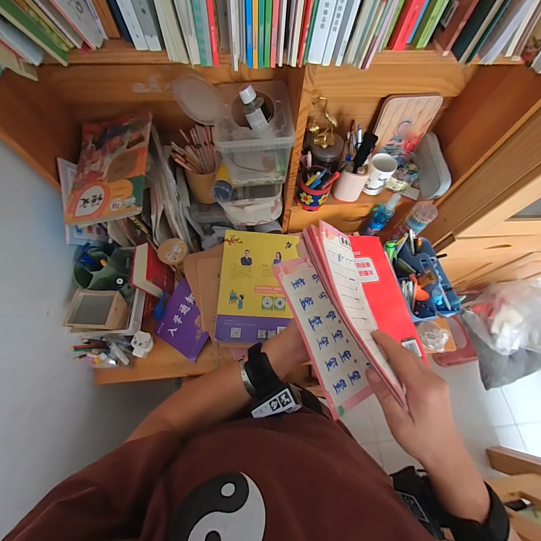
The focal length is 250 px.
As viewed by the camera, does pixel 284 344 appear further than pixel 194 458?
Yes

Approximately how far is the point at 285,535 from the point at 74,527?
0.464 ft

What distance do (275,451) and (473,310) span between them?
1254mm

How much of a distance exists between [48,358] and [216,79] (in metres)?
0.70

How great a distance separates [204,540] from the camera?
0.17 m

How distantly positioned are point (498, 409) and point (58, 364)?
191.6 cm

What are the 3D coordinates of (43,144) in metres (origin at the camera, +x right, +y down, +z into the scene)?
(-0.455, -0.254, 0.497)

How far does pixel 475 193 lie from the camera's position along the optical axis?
0.63 meters

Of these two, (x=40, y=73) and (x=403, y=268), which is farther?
(x=403, y=268)

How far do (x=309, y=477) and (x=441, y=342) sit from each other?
1.959ft

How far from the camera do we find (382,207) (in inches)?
27.32

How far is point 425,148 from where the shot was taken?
26.82 inches

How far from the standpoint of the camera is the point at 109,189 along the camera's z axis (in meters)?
0.51

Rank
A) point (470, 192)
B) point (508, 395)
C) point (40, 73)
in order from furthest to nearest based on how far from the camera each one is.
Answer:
1. point (508, 395)
2. point (470, 192)
3. point (40, 73)

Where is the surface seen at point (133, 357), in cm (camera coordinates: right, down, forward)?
(-35.3, 22.3, 63.7)

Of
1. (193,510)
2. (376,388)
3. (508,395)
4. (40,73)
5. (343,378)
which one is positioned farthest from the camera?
(508,395)

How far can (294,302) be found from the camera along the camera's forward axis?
335 mm

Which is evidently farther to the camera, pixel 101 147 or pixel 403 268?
pixel 403 268

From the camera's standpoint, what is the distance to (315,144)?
65.1 centimetres

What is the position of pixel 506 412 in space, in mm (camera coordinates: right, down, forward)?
(1239, 744, 1299)

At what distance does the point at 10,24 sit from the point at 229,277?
506 mm

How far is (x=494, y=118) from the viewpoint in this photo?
532 mm

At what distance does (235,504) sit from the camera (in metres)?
0.19
